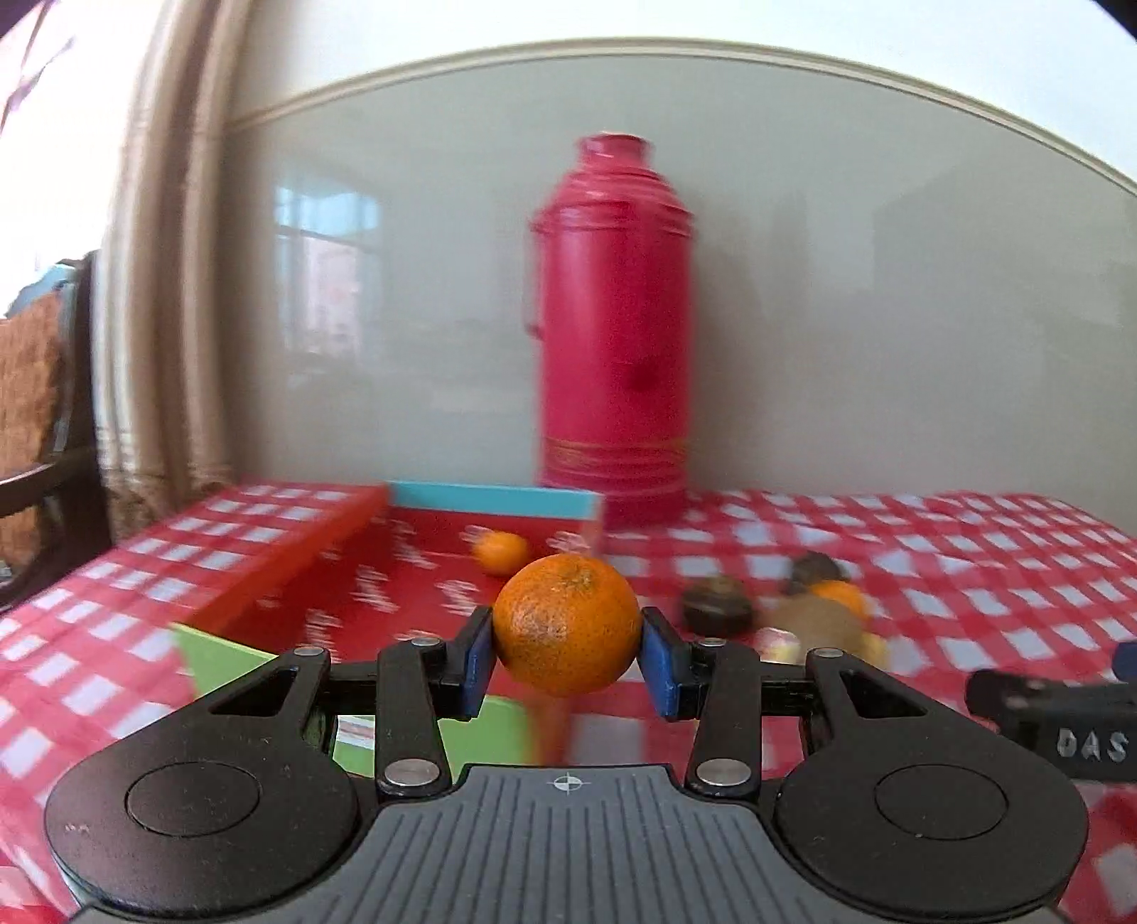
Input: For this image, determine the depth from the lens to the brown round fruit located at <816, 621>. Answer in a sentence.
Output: The camera is 0.228 meters from the brown round fruit located at <816, 621>.
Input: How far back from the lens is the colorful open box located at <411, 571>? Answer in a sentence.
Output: It's 0.369 meters away.
